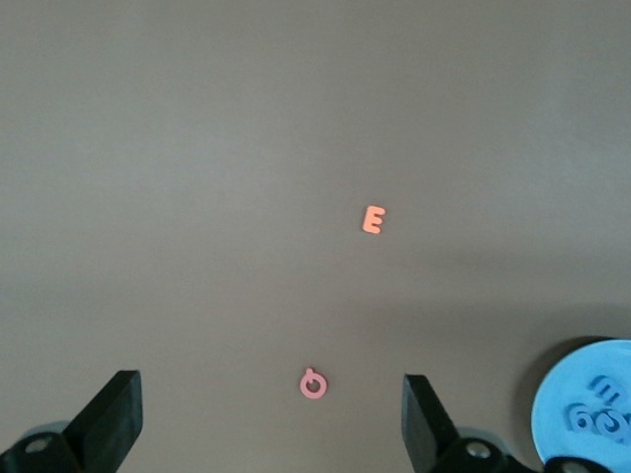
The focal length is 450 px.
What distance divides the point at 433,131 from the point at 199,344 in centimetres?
39.7

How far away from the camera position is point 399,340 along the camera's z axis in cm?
55.8

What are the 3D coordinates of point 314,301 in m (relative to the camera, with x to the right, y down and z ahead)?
(-0.001, 0.081, 0.560)

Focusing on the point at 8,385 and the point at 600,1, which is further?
the point at 8,385

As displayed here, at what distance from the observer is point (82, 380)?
58.4cm

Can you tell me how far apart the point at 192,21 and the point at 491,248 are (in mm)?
463

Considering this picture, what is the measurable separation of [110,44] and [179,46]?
3.56 inches

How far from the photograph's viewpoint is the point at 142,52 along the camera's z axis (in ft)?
1.80

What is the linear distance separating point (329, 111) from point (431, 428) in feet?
1.54

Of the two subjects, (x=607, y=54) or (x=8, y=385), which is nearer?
(x=607, y=54)

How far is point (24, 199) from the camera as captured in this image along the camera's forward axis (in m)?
0.57

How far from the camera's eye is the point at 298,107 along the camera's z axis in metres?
0.54

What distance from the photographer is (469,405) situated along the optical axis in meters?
0.56

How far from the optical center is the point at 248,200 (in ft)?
1.82

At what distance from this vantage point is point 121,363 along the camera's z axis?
0.58m

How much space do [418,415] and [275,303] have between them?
43.9 centimetres

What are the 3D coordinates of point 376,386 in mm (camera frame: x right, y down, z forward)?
(77, 188, 564)

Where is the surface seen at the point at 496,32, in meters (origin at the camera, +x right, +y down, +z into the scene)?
(0.214, -0.242, 0.526)

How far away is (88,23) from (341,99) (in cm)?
33.7

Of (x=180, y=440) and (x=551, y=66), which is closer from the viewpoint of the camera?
(x=551, y=66)

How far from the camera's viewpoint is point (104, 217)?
56.6 centimetres
